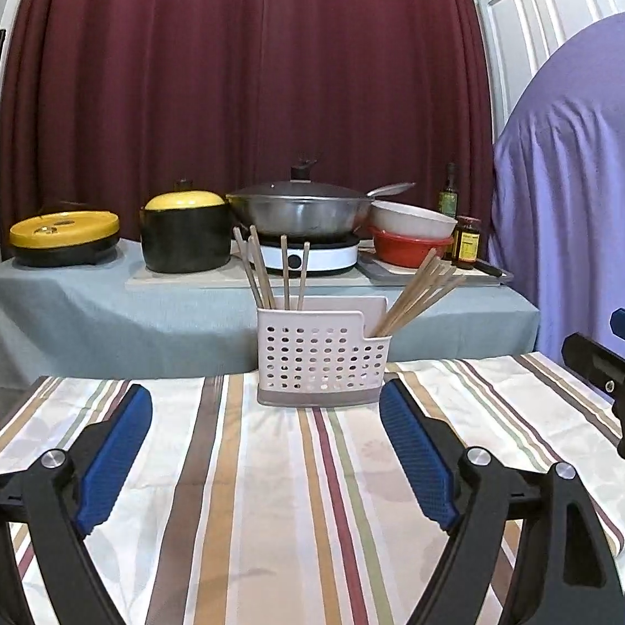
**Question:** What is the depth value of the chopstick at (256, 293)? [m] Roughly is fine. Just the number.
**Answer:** 0.43

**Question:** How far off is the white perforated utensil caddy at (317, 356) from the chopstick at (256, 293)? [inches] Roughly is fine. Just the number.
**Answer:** 5

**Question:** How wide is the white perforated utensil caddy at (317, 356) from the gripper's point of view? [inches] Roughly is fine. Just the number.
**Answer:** 7

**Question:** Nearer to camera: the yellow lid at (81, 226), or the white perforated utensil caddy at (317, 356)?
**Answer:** white perforated utensil caddy

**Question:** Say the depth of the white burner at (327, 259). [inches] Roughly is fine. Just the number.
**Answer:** 26

